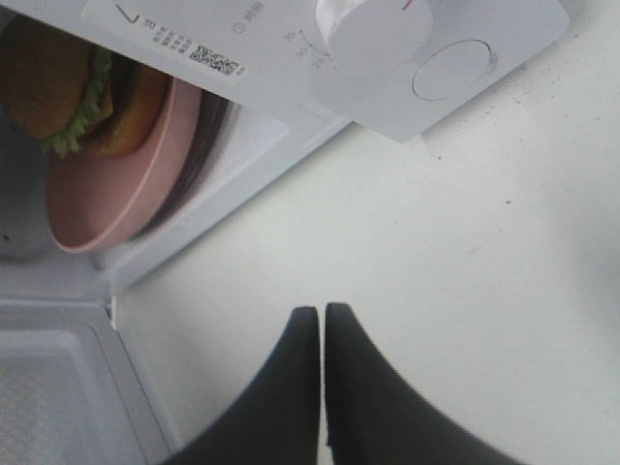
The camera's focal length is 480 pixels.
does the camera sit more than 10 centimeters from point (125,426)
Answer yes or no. yes
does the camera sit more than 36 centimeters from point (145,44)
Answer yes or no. no
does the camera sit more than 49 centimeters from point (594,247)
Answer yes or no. no
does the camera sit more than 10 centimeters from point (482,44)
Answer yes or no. yes
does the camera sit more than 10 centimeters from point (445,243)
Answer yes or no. yes
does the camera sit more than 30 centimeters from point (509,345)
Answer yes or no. no
